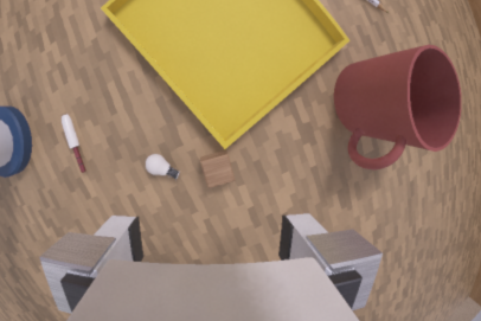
**Question:** Robot, is the plug under 490 mm from your finger tips? Write 1 for yes and 0 for no.
**Answer:** 1

**Question:** I'm trying to aim at the block — tell me the sideways and up/down shift. Answer in mm. A rough figure will do. Use a full sentence.
**Answer:** The alignment correction needed for the block in the end effector's frame is 7 mm right and 12 mm up.

**Question:** How much more forward travel do the fingers need to be level with the tray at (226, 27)? Answer in mm. A rough figure will do. Use a full sentence.
**Answer:** Along where the gripper points, the separation between its tips and the tray is 132 mm.

**Question:** Calculate the tool-frame translation, excluding approach, that aligns the gripper with the mug. Answer in mm. A rough figure will do. Use a full sentence.
**Answer:** The alignment correction needed for the mug in the end effector's frame is 142 mm right and 71 mm up.

**Question:** For a straight-on approach to the bulb, what lateral and vertical repositioning does the gripper need first? Answer in mm. A rough figure will do. Use a full sentence.
**Answer:** In the wrist camera view, aligning the jaws with the bulb takes a move of 48 mm left and 13 mm up.

